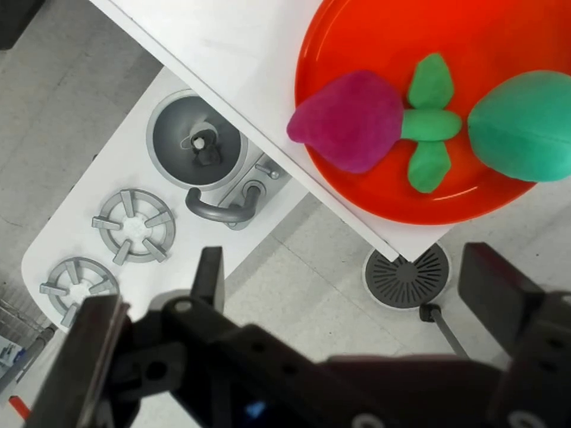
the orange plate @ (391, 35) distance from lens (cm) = 28.4
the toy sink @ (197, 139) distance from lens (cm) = 72.4
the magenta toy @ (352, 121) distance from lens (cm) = 25.9
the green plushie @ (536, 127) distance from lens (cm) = 24.6
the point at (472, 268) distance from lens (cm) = 15.7
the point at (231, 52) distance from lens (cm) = 29.3
